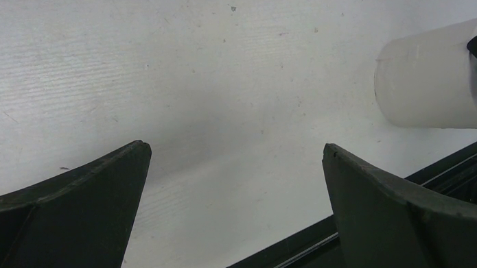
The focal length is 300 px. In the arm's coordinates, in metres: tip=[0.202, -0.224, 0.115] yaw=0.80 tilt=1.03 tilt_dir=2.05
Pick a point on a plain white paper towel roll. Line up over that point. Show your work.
Plain white paper towel roll: at (439, 92)
Where the gripper would land: (179, 141)
Gap right in the image ≈ 0.231 m
Gap up in the image ≈ 0.049 m
Image right, in the arm's axes = (cos(yaw), sin(yaw)) = (cos(0.80), sin(0.80)) = (0.697, 0.717)
Image up, in the arm's axes = (-sin(yaw), cos(yaw)) = (-0.717, 0.697)
Move = gap right × image right + gap up × image up = 0.231 × (0.697, 0.717) + 0.049 × (-0.717, 0.697) = (0.126, 0.200) m
New position = tip + move = (0.202, -0.224) + (0.126, 0.200) = (0.328, -0.024) m
Distance to move = √(0.126² + 0.200²) = 0.236 m
Lined up to begin with (within 0.02 m)? 0.236 ≥ 0.02, so no
